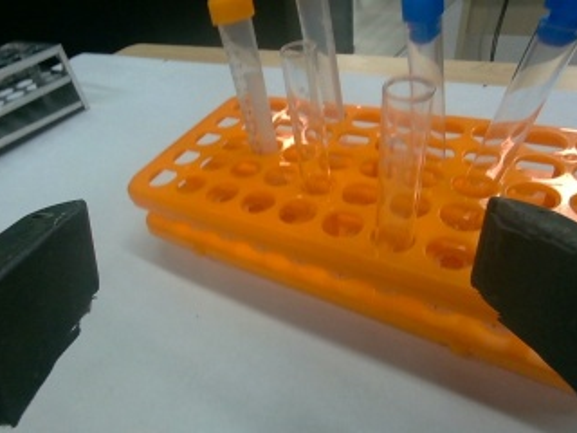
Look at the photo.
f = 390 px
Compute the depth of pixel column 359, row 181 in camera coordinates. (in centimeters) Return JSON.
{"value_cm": 19.7}
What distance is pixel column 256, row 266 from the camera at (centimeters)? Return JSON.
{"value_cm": 20.1}
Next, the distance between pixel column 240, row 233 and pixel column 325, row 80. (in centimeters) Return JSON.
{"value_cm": 10.7}
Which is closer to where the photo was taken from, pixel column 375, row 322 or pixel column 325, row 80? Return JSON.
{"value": "pixel column 375, row 322"}
